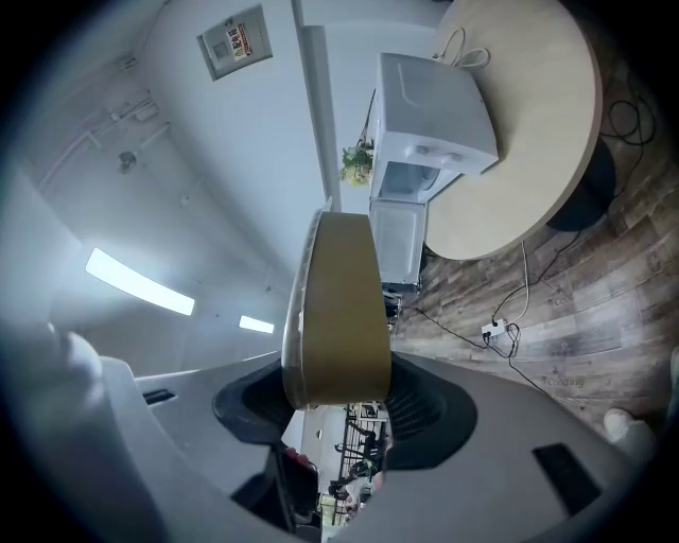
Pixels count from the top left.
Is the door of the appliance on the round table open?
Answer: Yes, it's open.
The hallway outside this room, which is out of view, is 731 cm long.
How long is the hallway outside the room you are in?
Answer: The hallway is 731 cm long.
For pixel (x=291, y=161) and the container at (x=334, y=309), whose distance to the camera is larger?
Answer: Pixel (x=291, y=161)
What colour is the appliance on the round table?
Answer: White
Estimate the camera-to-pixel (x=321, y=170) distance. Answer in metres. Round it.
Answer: Approximately 1.5 m
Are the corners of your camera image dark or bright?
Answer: Dark
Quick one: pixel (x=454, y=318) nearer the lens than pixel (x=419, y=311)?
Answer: Yep
